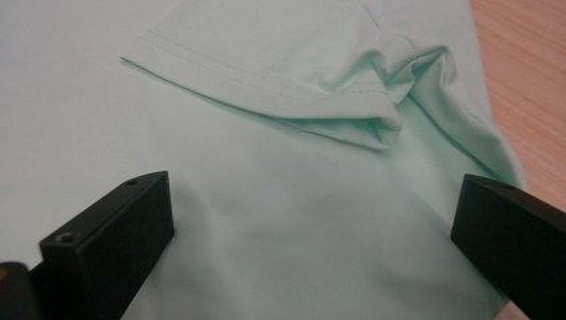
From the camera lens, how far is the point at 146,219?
0.07 metres

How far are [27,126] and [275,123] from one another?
88 millimetres

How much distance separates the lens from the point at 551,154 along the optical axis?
0.11 metres

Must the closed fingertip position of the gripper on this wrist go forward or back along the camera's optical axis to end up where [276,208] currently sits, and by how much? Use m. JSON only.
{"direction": "back", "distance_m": 0.027}

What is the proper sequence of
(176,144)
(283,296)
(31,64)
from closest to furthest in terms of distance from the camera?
(283,296) → (176,144) → (31,64)

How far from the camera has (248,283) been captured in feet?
0.25

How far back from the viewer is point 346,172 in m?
0.09

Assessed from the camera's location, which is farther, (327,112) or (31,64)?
(31,64)

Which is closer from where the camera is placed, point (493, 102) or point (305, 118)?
point (305, 118)

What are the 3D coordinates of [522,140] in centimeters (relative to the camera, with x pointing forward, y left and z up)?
(11.2, -9.3, 0.7)

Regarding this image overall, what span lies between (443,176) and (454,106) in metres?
0.02

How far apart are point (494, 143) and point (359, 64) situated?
4.9cm

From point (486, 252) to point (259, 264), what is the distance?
5.8 centimetres

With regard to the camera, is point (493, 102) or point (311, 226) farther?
point (493, 102)

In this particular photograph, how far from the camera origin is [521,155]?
0.356 ft

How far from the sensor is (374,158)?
0.09 m

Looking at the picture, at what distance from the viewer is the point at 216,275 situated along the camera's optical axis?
78 mm

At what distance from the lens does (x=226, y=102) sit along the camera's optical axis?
102 millimetres

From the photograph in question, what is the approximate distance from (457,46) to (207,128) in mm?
106

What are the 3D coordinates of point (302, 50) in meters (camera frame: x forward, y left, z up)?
(0.114, -0.008, 0.043)

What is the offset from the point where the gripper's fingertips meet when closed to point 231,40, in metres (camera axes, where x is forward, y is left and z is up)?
(0.008, 0.030, 0.056)

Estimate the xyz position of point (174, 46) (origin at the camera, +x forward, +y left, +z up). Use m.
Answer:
(0.120, 0.045, 0.048)

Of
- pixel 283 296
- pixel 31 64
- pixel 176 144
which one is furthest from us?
pixel 31 64

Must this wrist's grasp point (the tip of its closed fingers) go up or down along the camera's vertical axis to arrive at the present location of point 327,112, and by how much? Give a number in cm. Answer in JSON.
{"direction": "up", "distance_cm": 2.2}

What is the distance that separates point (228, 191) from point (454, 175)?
69 millimetres

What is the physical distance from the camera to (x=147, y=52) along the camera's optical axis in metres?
0.12

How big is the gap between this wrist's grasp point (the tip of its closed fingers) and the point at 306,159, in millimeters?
22
